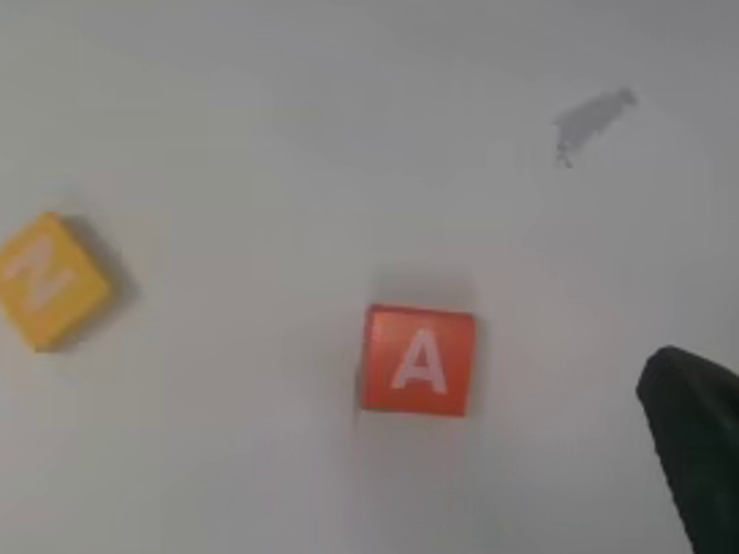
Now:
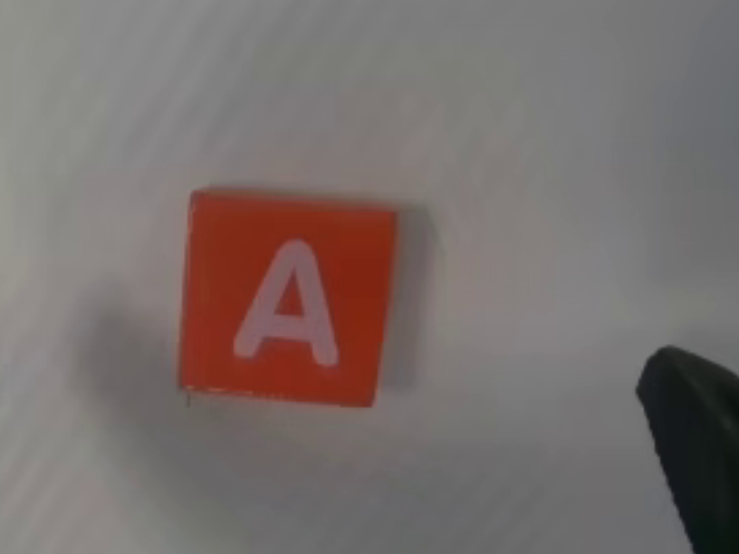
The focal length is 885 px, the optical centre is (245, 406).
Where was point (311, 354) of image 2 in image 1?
[431, 387]
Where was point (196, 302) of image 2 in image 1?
[372, 359]
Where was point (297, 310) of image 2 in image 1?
[424, 364]
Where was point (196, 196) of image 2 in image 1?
[372, 306]
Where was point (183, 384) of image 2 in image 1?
[359, 405]
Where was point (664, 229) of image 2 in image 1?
[610, 329]
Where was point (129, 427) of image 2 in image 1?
[321, 440]
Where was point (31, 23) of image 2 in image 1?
[280, 224]
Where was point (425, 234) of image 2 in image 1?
[484, 331]
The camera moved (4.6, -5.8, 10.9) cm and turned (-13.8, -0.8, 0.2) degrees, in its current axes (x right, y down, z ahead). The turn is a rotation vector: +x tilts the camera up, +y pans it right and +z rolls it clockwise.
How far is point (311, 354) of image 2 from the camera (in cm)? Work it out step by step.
In image 1: (431, 387)
Lens distortion: small
With the camera's turn undone = (431, 387) rotated by (13.8, 0.8, -0.2) degrees = (450, 167)
Parallax in y = 167 - 354 = -187 px
Pixels from centre = 167 - 406 = -239 px
Depth = (focal length * move down - pixels from centre * move ahead) / parallax = (885 * (-5.8) - (-239) * 10.9) / (-187) = (-5133 - (-2605.1)) / (-187) = -2527.9 / (-187) = 13.5 cm
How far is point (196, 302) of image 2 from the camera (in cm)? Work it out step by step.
In image 1: (372, 359)
Lens distortion: small
With the camera's turn undone = (372, 359) rotated by (13.8, 0.8, -0.2) degrees = (390, 137)
Parallax in x = 390 - 196 = 194 px
Pixels from centre = 390 - 245 = 145 px
Depth = (focal length * move right - pixels from centre * move ahead) / parallax = (885 * 4.6 - 145 * 10.9) / 194 = (4071 - 1580.5) / 194 = 2490.5 / 194 = 12.8 cm
